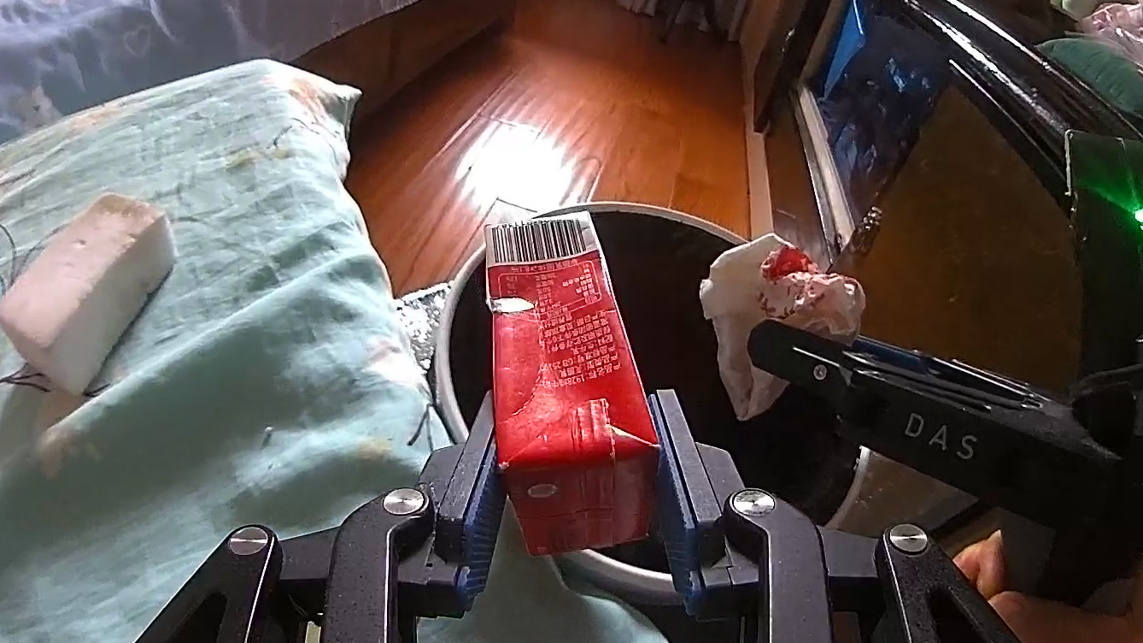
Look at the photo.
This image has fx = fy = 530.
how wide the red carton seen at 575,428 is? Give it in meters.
0.029 m
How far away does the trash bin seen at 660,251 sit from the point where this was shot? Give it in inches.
11.8 in
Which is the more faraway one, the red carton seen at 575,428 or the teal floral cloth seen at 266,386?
the teal floral cloth
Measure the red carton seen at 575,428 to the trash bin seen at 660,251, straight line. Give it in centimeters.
21.4 cm
